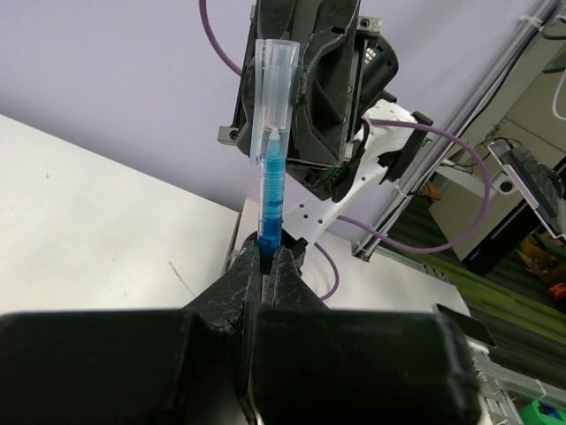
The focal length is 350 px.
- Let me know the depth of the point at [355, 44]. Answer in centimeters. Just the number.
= 20.8
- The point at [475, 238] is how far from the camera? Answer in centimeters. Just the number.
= 322.1
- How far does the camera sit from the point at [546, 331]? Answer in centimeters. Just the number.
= 291.3
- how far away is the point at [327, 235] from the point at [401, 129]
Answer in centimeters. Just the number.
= 39.8
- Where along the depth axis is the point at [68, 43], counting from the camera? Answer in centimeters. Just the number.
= 62.1
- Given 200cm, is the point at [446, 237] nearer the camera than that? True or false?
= False.
